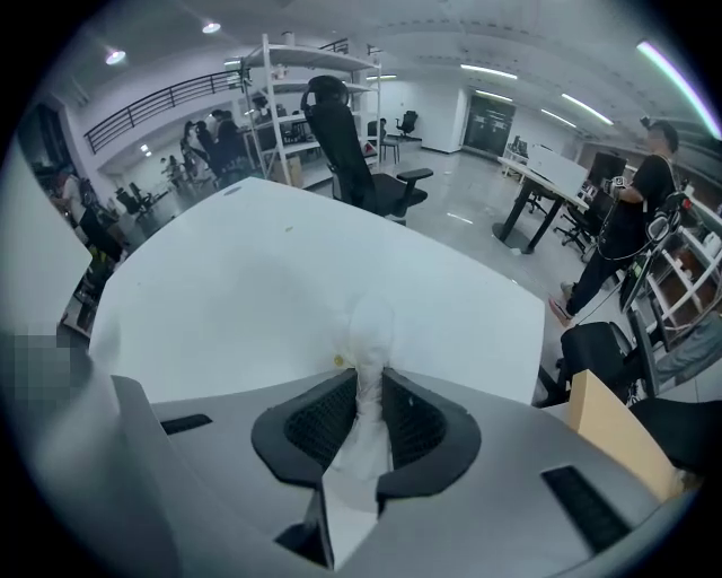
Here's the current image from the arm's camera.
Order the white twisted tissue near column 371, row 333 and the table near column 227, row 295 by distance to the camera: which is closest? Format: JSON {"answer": "white twisted tissue"}
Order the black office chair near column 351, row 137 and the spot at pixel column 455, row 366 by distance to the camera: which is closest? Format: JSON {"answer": "spot at pixel column 455, row 366"}
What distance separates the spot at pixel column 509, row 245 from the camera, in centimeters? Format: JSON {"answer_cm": 144.6}
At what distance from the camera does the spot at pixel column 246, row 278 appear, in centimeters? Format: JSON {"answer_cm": 17.5}
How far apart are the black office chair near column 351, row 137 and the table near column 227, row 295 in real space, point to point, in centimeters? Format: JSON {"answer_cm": 75.6}
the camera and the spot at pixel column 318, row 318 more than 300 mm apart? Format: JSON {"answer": false}
